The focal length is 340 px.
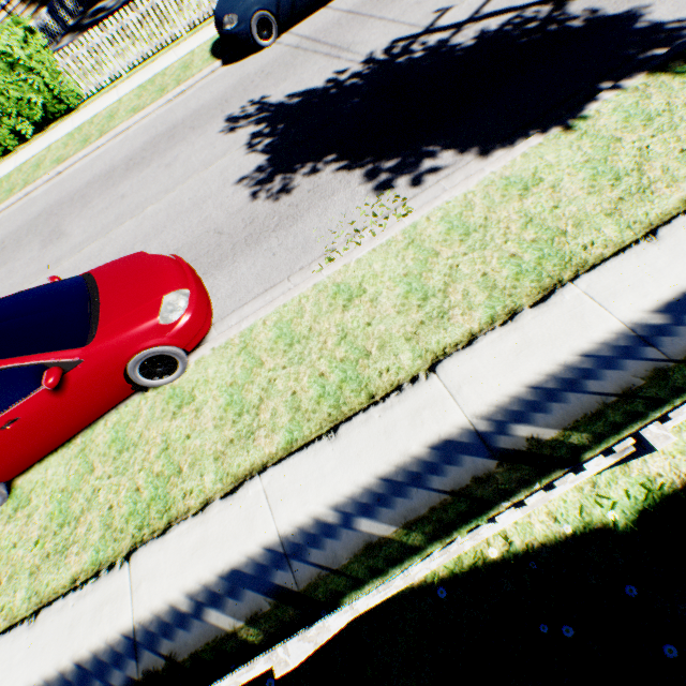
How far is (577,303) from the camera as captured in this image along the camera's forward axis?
3.58 meters

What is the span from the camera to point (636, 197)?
3898mm

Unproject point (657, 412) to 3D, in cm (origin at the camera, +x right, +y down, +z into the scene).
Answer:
(275, 60, 300)

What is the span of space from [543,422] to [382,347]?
1785mm

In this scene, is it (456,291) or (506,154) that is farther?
(506,154)

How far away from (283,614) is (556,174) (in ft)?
19.1

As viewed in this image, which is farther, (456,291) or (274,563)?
(456,291)

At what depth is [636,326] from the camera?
3.31 m

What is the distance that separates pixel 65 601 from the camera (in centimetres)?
386

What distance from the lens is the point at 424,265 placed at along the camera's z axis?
172 inches

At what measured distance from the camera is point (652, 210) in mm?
3773

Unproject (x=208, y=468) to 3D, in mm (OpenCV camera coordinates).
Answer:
(-1586, 1485, 4043)

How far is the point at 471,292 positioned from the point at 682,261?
6.59 feet

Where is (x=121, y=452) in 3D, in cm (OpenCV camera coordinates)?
(-293, 146, 454)

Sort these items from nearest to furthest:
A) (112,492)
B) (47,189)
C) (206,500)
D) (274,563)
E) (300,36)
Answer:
(274,563) < (206,500) < (112,492) < (300,36) < (47,189)

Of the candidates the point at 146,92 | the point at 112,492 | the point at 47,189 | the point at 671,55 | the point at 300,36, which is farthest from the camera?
the point at 146,92

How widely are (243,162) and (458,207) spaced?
4690 mm

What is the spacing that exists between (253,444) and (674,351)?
169 inches

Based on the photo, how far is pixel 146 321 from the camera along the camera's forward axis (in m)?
4.16

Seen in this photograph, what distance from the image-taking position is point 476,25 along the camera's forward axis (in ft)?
21.7

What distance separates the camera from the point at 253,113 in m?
7.83

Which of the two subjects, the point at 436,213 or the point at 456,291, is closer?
the point at 456,291

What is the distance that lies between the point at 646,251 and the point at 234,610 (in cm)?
552
